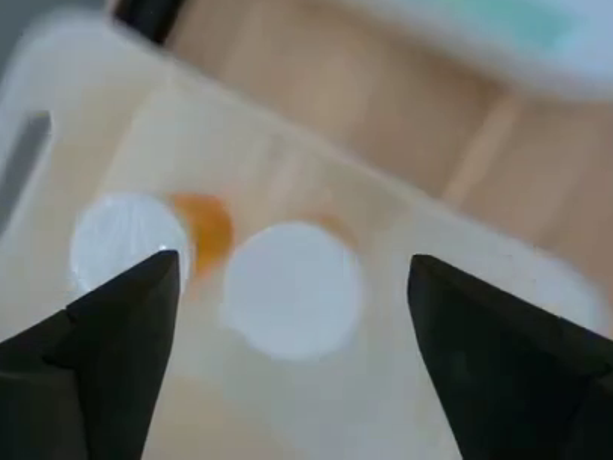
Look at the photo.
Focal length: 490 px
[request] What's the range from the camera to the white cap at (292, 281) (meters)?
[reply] Around 0.135 m.
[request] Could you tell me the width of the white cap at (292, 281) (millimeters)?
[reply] Around 39 mm.
